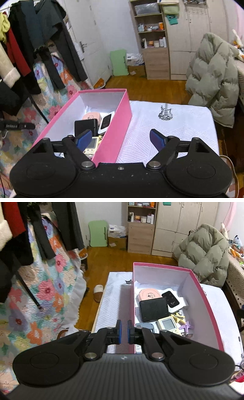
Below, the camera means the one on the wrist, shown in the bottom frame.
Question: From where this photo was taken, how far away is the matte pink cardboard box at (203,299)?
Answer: 261 mm.

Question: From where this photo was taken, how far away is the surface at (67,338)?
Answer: 75 mm.

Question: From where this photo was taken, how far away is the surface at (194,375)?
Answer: 36 mm.

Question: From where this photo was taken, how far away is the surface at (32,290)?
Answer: 545 mm.

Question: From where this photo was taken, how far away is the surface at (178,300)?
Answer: 339 mm.

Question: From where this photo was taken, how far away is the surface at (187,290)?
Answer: 351 mm.

